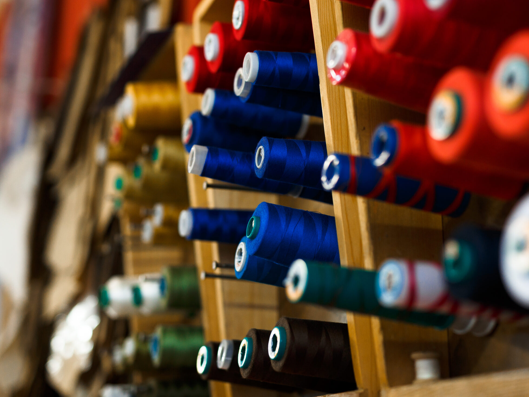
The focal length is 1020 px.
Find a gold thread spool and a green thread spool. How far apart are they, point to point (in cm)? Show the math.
Gold thread spool: pixel (154, 105), depth ≈ 125.5 cm
Green thread spool: pixel (350, 292), depth ≈ 69.0 cm
Offset in the image plane ≈ 28.7 cm
Depth offset = 125.5 − 69.0 = 56.5 cm
Straight-line distance = √(offset in the image plane² + depth offset²) = √(28.7² + 56.5²) = 63.4 cm
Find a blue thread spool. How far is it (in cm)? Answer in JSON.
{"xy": [390, 186], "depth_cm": 72.9}
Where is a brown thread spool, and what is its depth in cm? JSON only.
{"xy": [312, 349], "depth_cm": 81.1}
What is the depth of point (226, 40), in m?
0.940
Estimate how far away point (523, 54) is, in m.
0.577
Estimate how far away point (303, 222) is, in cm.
83.0
